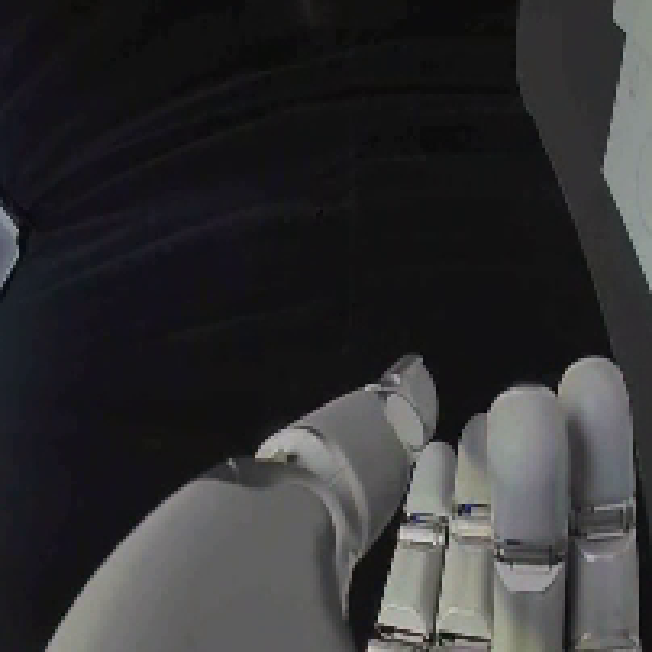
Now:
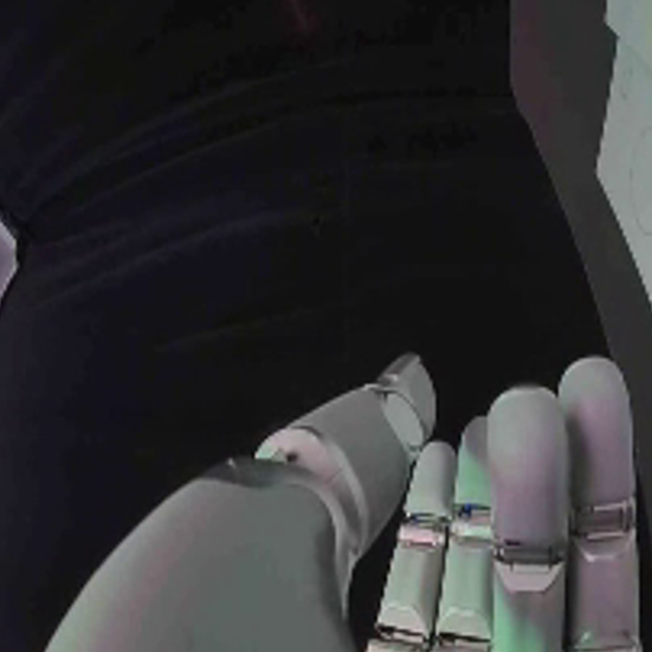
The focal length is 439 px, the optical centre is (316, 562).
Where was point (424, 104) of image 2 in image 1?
[429, 98]
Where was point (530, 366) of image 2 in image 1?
[531, 364]
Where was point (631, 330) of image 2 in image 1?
[634, 331]
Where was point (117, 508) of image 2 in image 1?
[117, 499]
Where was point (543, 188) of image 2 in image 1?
[548, 185]
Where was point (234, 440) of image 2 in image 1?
[234, 433]
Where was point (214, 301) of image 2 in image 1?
[216, 293]
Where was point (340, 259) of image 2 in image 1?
[343, 253]
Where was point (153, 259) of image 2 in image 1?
[155, 250]
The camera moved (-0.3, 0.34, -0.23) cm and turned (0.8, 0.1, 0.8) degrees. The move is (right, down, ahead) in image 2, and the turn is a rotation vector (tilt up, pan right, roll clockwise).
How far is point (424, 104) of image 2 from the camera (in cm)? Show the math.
In image 1: (429, 98)
Lens distortion: too large to triangulate
Depth by eye ≈ 95.7 cm
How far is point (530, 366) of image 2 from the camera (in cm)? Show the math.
In image 1: (531, 364)
Lens distortion: too large to triangulate
Depth by eye ≈ 68.1 cm
